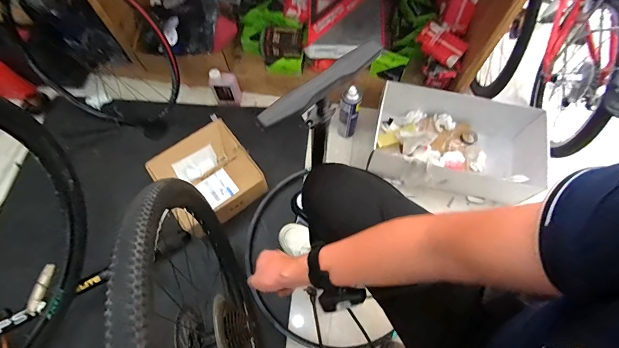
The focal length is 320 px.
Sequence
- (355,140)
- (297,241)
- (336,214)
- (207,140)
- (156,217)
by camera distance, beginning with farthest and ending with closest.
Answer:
(355,140) > (207,140) > (297,241) > (336,214) > (156,217)

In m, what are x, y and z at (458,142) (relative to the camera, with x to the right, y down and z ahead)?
(0.508, -0.107, 1.100)

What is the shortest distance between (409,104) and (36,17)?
4.227 ft

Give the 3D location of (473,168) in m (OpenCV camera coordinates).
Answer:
(0.584, -0.020, 1.148)

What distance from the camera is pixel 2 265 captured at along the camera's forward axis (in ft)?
3.38

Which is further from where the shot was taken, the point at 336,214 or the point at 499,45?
the point at 499,45

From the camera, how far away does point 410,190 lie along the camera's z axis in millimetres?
1089

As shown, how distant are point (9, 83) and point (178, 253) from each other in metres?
0.96

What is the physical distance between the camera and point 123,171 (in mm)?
1174

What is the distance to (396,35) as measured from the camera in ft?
3.71

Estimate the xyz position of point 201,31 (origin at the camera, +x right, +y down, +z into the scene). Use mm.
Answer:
(-372, -491, 1112)

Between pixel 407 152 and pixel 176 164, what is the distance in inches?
29.29

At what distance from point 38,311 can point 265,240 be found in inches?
24.78

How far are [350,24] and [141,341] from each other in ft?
3.47

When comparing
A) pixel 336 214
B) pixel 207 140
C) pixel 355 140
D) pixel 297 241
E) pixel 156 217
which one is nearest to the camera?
pixel 156 217

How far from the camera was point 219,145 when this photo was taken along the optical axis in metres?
1.05

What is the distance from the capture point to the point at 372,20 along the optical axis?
3.661ft

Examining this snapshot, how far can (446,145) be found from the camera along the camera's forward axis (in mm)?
1124

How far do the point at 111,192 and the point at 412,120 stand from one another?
3.618ft

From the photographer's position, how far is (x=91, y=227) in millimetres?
1042

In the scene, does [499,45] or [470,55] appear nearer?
[499,45]

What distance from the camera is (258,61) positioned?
1223 millimetres

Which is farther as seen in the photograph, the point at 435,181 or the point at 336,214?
the point at 435,181
